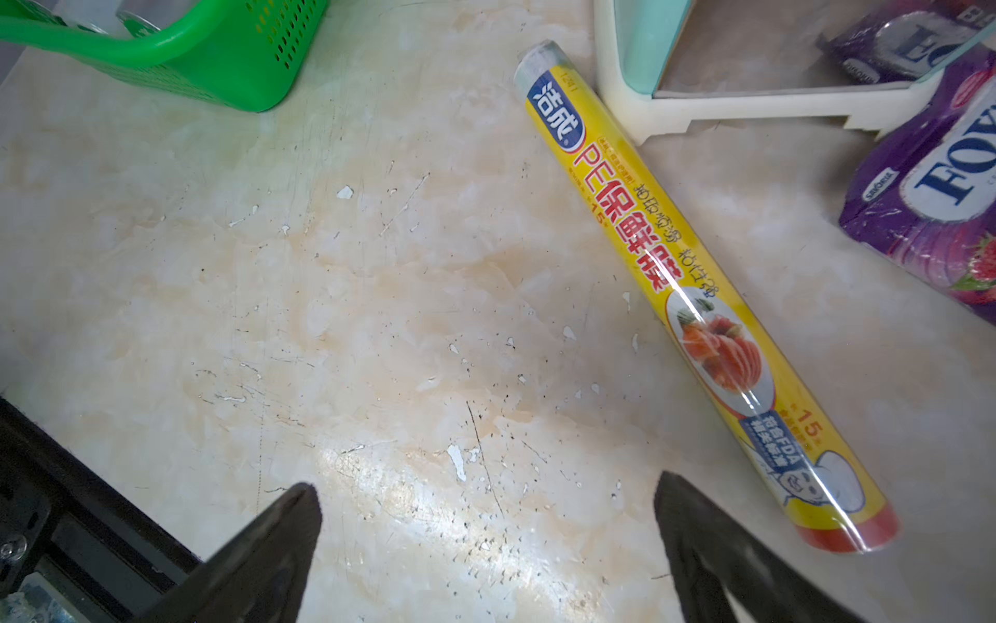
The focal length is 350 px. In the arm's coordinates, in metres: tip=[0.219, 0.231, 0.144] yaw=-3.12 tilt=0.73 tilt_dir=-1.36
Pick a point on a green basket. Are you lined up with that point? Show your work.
Green basket: pixel (226, 57)
Where the gripper would land if lowered straight down: (522, 440)
Gap right in the image ≈ -0.193 m
Gap up in the image ≈ 0.234 m
Image right, in the arm's axes = (cos(yaw), sin(yaw)) = (cos(-3.12), sin(-3.12)) = (-1.000, -0.022)
Image up, in the arm's axes = (-sin(yaw), cos(yaw)) = (0.022, -1.000)
Move = gap right · image right + gap up · image up = -0.193 · (-1.000, -0.022) + 0.234 · (0.022, -1.000) = (0.198, -0.230) m
Goal = tip + move = (0.219, 0.231) + (0.198, -0.230) = (0.417, 0.001) m
Length of the move = √(0.198² + (-0.230)²) = 0.303 m
Lined up (within 0.02 m)? 0.303 ≥ 0.02, so no
